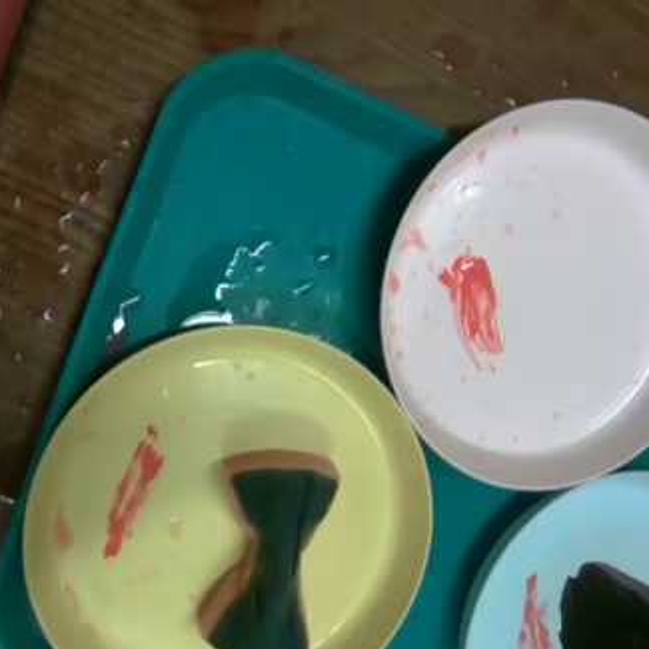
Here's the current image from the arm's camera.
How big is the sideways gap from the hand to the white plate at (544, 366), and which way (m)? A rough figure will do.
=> right by 0.15 m
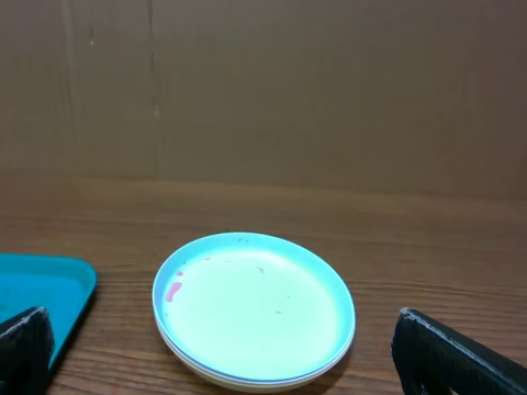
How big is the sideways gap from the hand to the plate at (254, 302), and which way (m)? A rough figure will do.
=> right by 0.03 m
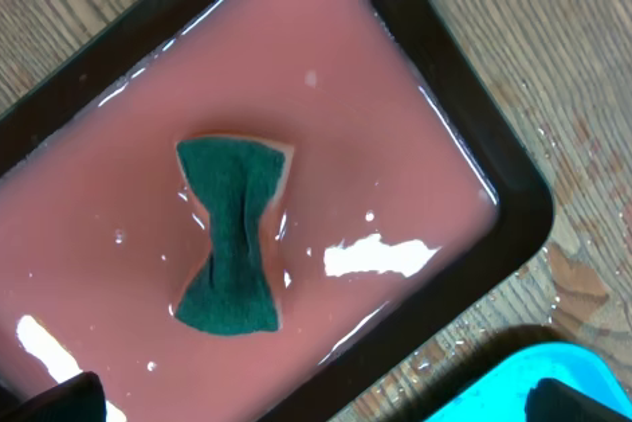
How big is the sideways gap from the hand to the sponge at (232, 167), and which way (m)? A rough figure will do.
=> left by 0.04 m
